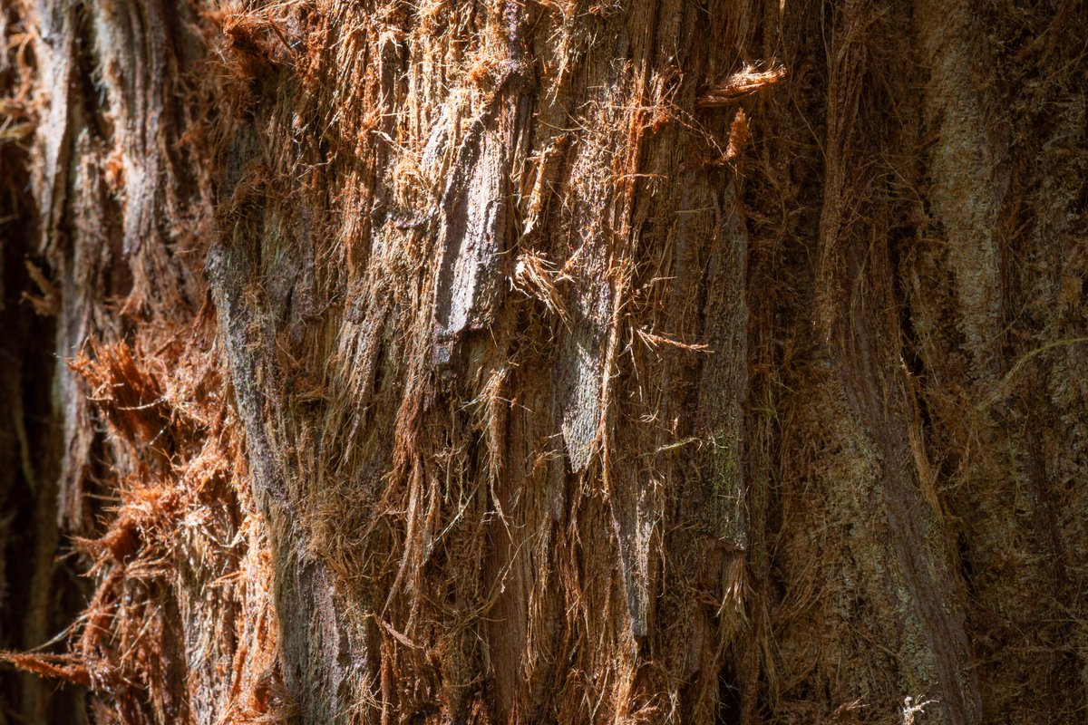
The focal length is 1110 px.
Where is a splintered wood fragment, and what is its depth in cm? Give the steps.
Pixel: (741, 86)
Opposite edges: (695, 103), (784, 67)
Span in the image = √((784 - 695)² + (103 - 67)²) = 96 px
True span ≈ 6.0 cm
Distance = focal length · true span / span in the image = 1110 · 6.0 / 96 = 69.4 cm
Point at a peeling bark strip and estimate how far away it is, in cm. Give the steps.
Pixel: (475, 219)
Opposite edges: (445, 361), (510, 70)
Span in the image = √((510 - 445)² + (361 - 70)²) = 298 px
True span ≈ 18.6 cm
Distance = focal length · true span / span in the image = 1110 · 18.6 / 298 = 69.3 cm
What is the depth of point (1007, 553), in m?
0.726
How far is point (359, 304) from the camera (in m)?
0.715
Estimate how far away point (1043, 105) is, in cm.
73.3
